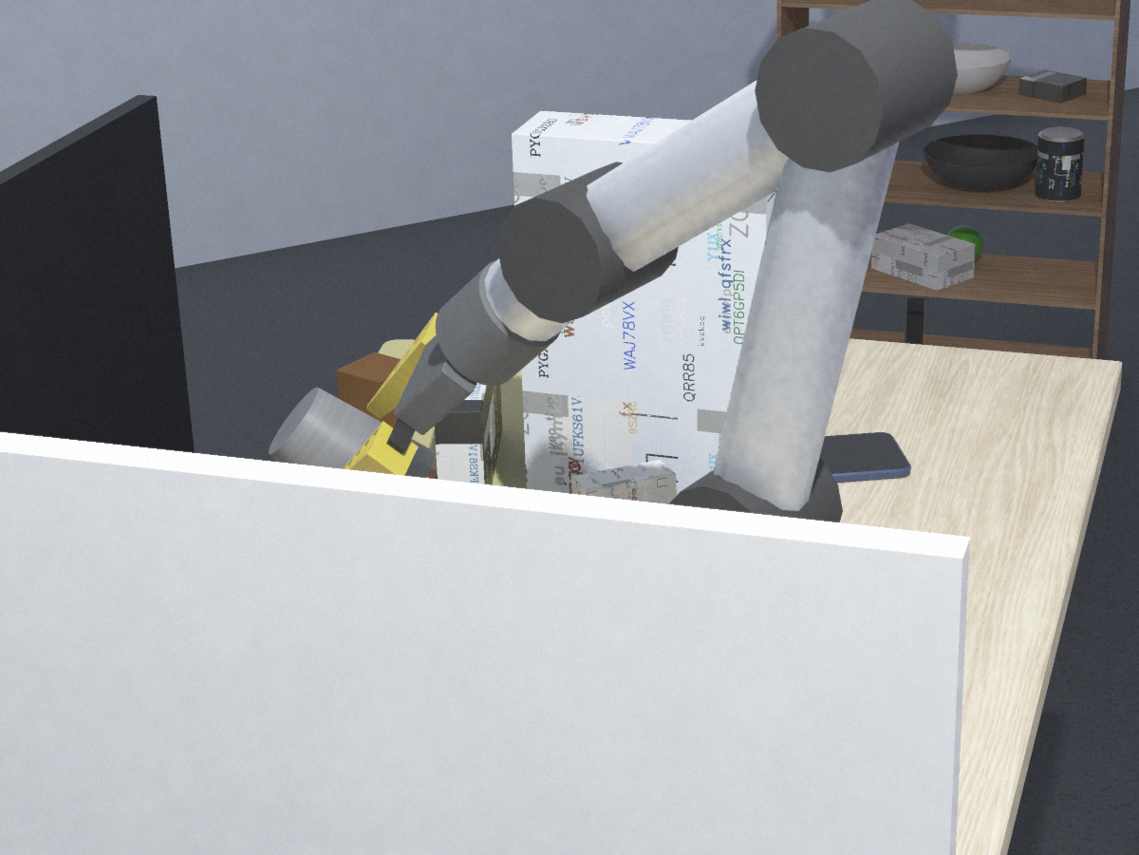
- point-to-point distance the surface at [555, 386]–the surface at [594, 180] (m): 0.33
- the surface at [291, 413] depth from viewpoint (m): 1.56
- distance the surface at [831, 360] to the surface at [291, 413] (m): 0.45
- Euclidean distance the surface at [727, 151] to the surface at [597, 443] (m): 0.45
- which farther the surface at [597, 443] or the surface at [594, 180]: surface at [597, 443]
